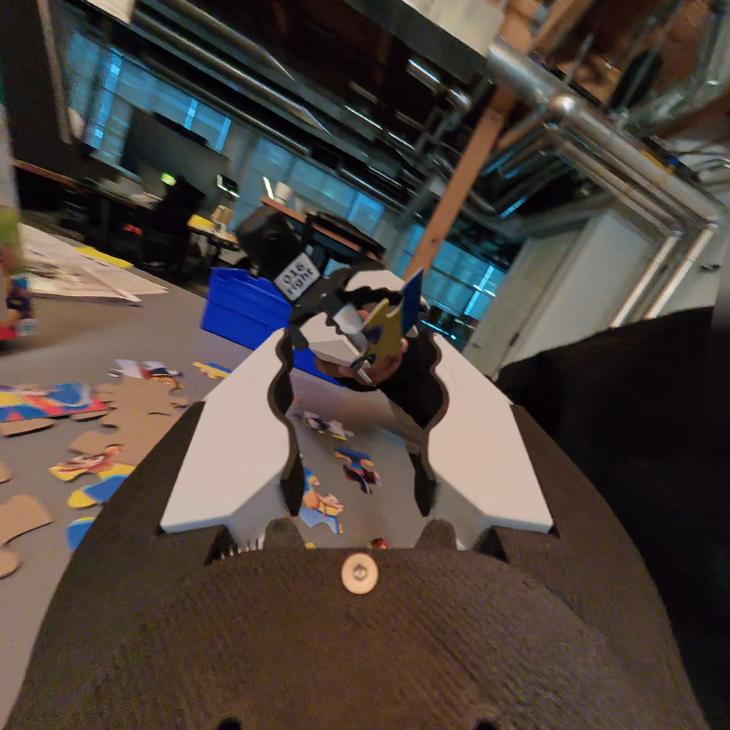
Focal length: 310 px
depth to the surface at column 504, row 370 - 43.9 cm
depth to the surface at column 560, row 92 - 205.7 cm
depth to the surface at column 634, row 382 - 29.2 cm
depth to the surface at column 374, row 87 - 370.1 cm
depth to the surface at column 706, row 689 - 17.7 cm
